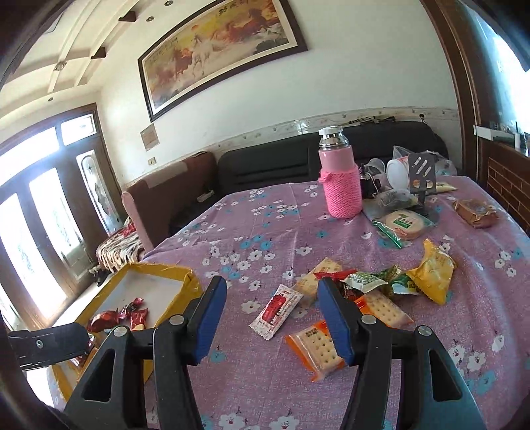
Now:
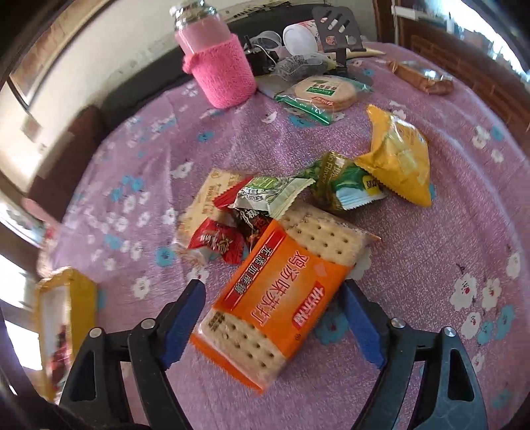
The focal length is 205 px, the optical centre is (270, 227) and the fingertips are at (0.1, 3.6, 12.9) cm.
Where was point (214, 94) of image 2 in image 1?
[333, 206]
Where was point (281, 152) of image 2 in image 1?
[368, 260]
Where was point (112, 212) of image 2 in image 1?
[237, 254]
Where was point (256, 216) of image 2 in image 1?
[350, 290]
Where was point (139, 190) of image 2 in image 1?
[266, 250]
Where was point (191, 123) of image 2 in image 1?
[312, 219]
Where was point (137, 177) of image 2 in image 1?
[267, 241]
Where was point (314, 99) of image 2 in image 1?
[396, 229]
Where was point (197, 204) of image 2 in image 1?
[312, 274]
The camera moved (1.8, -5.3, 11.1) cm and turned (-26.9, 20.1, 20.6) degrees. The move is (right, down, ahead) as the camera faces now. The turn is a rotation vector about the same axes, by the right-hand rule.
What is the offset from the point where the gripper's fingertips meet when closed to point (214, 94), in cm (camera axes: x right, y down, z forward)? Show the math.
Same point in image 1: (333, 206)
Lens distortion: too large to triangulate
Estimated depth ~ 23.4 cm
Right of the camera ~ -7.8 cm
Down from the camera ~ -18.6 cm
From the fingertips = (right, down, depth) - fingertips = (-7.8, -18.6, 23.4) - (0.1, 3.6, 12.9) = (-7.9, -22.2, 10.5) cm
Is that point where the fingertips would close? no
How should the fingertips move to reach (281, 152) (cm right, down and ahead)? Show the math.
Same point in image 1: (368, 260)
Lens distortion: too large to triangulate
Estimated depth ~ 17.6 cm
Right of the camera ~ 1.0 cm
Down from the camera ~ -6.8 cm
From the fingertips = (right, down, depth) - fingertips = (1.0, -6.8, 17.6) - (0.1, 3.6, 12.9) = (0.9, -10.4, 4.7) cm
Is that point where the fingertips would close? no
